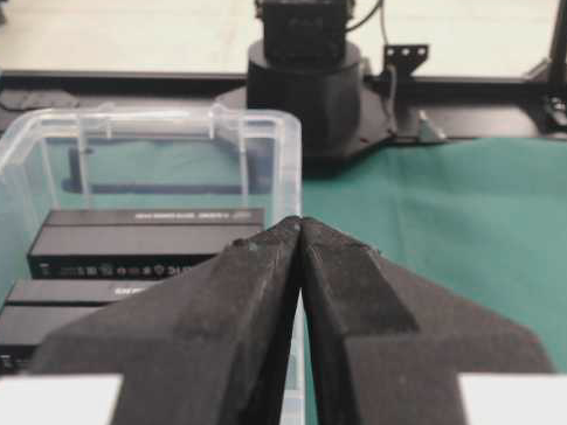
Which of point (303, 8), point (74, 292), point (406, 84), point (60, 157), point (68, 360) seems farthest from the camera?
point (406, 84)

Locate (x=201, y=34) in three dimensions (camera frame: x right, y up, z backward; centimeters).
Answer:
(-34.2, 74.7, -311.2)

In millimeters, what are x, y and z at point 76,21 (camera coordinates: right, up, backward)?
(-896, 828, -3220)

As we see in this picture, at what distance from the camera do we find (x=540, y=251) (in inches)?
24.95

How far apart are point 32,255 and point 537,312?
36.8cm

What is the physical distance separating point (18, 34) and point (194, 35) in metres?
0.73

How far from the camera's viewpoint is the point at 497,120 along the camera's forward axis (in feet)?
2.70

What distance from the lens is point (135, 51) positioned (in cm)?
293.8

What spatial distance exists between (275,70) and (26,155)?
288 millimetres

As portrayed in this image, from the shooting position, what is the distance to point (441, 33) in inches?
123.76

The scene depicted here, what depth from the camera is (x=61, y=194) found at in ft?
1.68

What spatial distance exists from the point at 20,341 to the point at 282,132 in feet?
0.67

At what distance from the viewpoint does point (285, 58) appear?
700 millimetres

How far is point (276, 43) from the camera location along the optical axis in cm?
68.9

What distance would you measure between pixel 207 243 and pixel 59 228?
9.5 centimetres

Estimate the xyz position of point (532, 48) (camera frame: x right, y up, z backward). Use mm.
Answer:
(1020, 673, -3028)

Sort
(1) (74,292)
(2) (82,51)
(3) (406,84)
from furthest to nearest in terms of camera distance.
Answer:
(2) (82,51) → (3) (406,84) → (1) (74,292)

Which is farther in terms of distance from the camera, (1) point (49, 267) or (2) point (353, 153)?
(2) point (353, 153)

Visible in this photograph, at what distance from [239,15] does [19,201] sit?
3.01 metres

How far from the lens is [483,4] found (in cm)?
350.8

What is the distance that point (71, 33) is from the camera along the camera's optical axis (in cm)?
309.0

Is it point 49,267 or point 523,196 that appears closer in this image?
point 49,267

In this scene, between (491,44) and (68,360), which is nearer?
(68,360)
